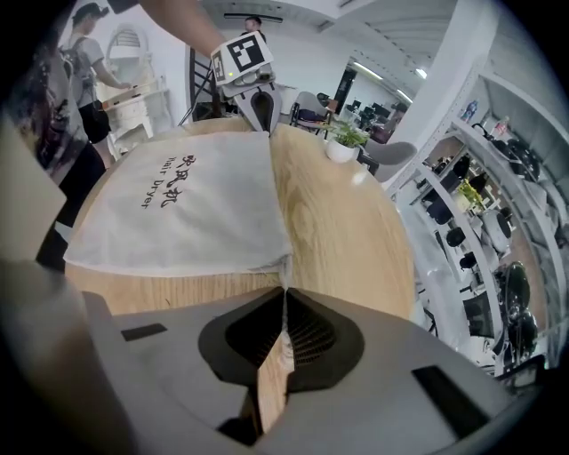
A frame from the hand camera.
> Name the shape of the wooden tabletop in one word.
Round
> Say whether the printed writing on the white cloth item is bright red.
No, it's dark
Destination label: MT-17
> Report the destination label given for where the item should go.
MT-17
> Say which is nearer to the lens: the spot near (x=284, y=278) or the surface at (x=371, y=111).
spot near (x=284, y=278)
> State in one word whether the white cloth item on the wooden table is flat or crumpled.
Flat
